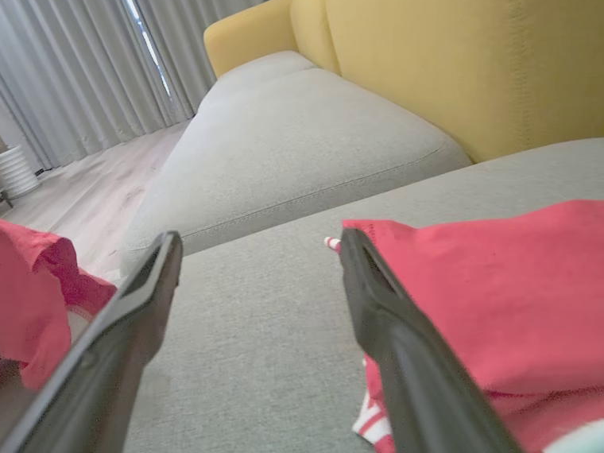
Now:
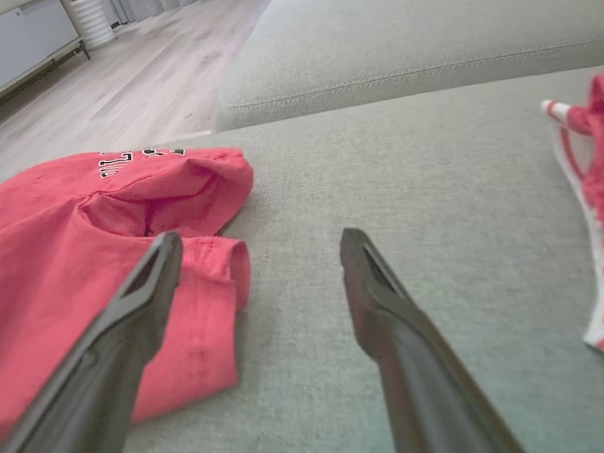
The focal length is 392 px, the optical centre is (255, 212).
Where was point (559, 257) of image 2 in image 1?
[345, 360]
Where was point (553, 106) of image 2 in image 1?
[330, 241]
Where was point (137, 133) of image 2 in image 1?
hidden
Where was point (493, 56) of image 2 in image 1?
[340, 183]
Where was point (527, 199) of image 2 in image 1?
[330, 314]
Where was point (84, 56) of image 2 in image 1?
[6, 204]
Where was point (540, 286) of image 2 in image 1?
[330, 389]
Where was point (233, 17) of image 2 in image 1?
[153, 155]
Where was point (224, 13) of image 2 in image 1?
[145, 152]
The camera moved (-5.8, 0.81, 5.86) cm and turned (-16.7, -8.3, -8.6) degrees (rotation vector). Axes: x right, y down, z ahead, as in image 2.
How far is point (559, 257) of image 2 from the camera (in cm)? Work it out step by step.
In image 1: (345, 360)
Lens distortion: small
Without the rotation = (345, 360) rotated by (16.7, 8.3, 8.6) degrees = (384, 258)
Shift in x = 384 - 559 = -175 px
Pixels from centre = 384 - 255 = 129 px
Depth = (focal length × move right - pixels from centre × move ahead) / shift = (392 × (-5.8) - 129 × 5.86) / (-175) = (-2273.6 - 755.94) / (-175) = -3029.54 / (-175) = 17.3 cm
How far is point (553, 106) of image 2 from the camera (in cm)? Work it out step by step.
In image 1: (330, 241)
Lens distortion: too large to triangulate
Depth by eye ≈ 19.0 cm
